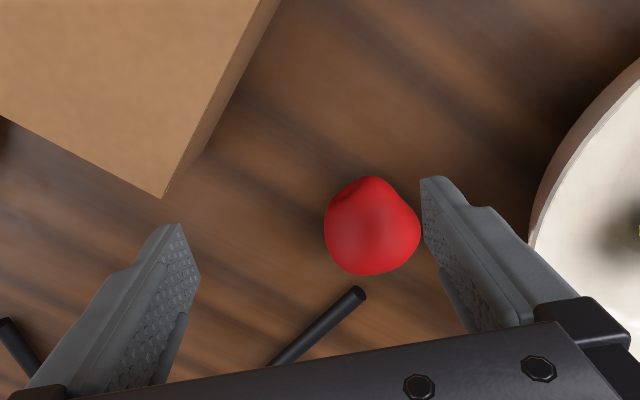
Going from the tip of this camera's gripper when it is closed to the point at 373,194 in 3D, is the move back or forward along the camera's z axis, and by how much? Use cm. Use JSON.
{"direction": "forward", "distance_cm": 2.6}

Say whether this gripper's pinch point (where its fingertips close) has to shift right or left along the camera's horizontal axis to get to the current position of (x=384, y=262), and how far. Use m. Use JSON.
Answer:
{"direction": "right", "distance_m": 0.037}

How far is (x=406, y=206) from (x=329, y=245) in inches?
1.74

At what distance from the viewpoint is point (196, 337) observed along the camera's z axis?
279mm

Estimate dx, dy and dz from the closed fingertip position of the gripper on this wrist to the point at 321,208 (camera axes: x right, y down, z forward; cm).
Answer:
(0.7, -0.7, 6.8)

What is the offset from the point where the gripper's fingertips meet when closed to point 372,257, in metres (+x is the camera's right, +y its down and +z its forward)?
(0.031, 0.015, 0.028)

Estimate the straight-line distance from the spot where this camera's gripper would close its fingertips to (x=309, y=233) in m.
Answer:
0.077

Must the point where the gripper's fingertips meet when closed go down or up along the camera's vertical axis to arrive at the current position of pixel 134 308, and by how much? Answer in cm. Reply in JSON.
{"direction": "down", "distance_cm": 1.8}

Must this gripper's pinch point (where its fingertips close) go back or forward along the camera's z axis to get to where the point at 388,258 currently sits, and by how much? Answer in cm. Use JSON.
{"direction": "forward", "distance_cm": 3.0}

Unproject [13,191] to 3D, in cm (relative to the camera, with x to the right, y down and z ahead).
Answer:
(-18.3, -0.5, 22.5)

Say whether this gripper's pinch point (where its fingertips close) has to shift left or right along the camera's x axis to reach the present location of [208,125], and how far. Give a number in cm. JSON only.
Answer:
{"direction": "left", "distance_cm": 4.5}

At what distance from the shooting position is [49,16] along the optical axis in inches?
4.98

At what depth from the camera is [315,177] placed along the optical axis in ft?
0.694

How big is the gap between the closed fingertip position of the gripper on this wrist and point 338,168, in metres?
0.065

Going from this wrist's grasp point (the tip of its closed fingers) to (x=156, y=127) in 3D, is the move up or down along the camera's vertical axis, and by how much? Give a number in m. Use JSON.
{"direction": "up", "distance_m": 0.040}

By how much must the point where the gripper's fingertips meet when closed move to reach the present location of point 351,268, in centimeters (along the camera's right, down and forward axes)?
(2.2, 2.2, 3.5)

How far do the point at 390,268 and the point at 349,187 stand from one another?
4.6 centimetres

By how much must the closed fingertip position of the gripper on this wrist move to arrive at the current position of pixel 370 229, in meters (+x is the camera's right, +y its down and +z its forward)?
(0.030, 0.001, 0.024)

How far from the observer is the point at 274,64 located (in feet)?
0.601

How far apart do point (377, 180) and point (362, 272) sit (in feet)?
0.152
